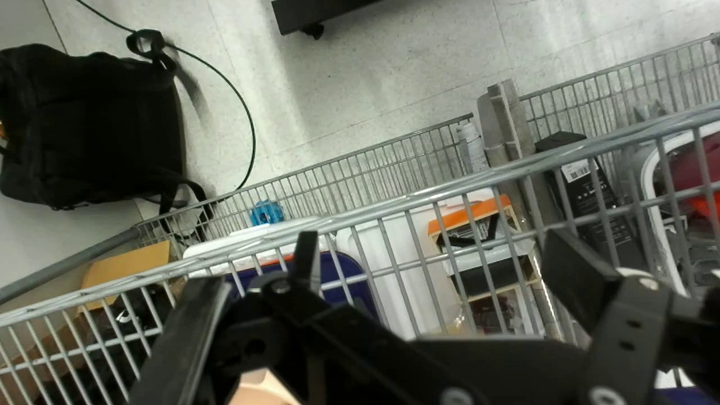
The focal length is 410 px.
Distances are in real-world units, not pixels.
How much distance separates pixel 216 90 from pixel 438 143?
22.03 inches

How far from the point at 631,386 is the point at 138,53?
1.141 metres

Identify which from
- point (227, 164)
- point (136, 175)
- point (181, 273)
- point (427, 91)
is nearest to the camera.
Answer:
point (181, 273)

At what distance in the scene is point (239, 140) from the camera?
3.406 feet

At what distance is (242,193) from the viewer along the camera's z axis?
1.041 metres

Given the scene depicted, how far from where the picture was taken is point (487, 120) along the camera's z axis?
795 mm

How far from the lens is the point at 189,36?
3.285ft

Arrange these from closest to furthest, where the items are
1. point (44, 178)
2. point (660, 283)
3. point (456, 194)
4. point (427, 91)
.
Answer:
point (660, 283), point (456, 194), point (44, 178), point (427, 91)

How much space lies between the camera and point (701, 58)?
0.809 metres

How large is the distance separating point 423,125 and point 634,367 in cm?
91.8

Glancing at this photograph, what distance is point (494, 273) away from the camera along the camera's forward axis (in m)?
0.653

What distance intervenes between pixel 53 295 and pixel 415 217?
0.675 meters

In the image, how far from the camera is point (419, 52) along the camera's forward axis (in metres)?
0.933

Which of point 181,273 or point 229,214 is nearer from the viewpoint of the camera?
point 181,273

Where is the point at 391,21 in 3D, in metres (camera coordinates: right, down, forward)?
(0.073, -0.409, 0.929)

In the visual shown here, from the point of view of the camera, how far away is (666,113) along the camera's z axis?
0.753m

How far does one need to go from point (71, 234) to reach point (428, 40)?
878 mm

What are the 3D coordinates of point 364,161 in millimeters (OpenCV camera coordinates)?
(12, -95, 950)

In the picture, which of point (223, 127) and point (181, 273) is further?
point (223, 127)

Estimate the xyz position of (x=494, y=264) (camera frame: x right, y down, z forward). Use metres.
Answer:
(0.211, 0.097, 0.644)

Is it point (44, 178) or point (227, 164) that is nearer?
point (44, 178)

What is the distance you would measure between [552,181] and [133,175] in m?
0.822

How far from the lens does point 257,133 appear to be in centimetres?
102.7
